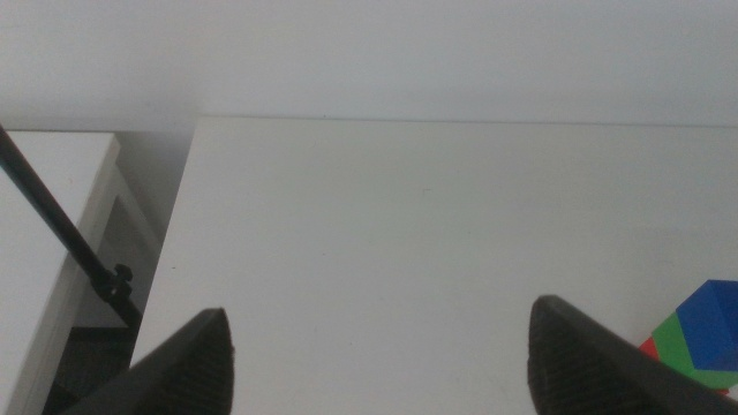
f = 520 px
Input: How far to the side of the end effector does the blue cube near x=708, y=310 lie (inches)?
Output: right by 9.5 in
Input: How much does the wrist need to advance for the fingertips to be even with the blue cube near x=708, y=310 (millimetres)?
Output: 220 mm
